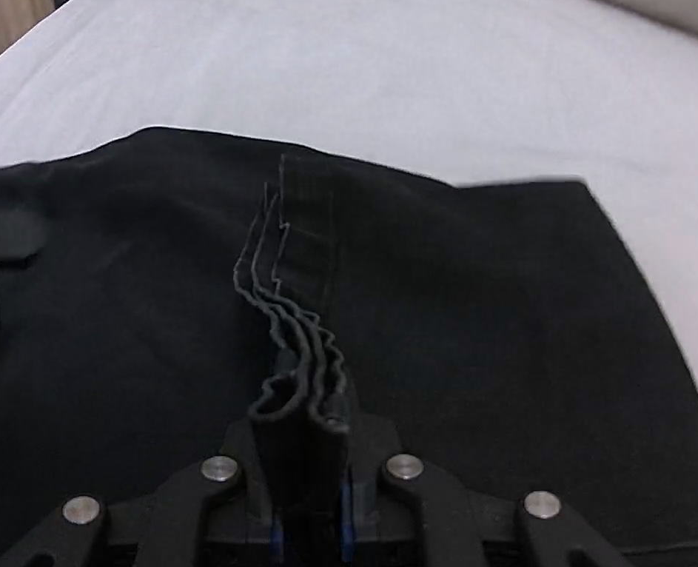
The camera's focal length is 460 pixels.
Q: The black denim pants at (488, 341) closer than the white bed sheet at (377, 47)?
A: yep
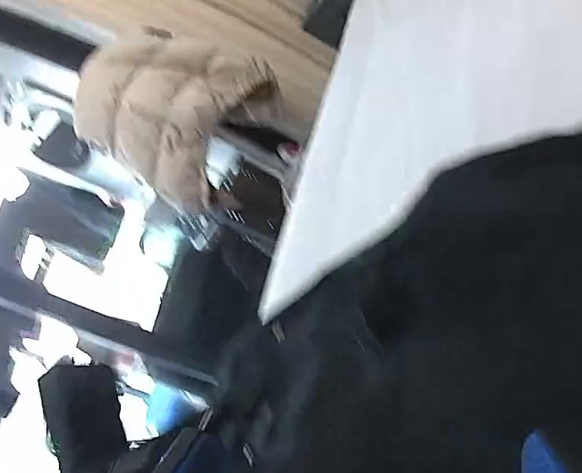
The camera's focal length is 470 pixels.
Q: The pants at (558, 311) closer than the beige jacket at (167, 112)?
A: yep
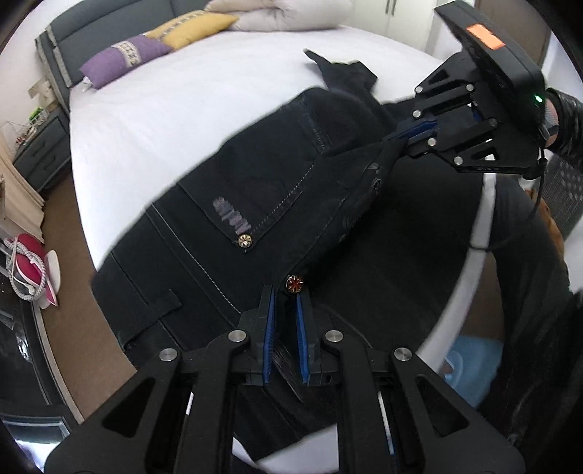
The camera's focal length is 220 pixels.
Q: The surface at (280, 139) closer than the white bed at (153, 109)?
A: yep
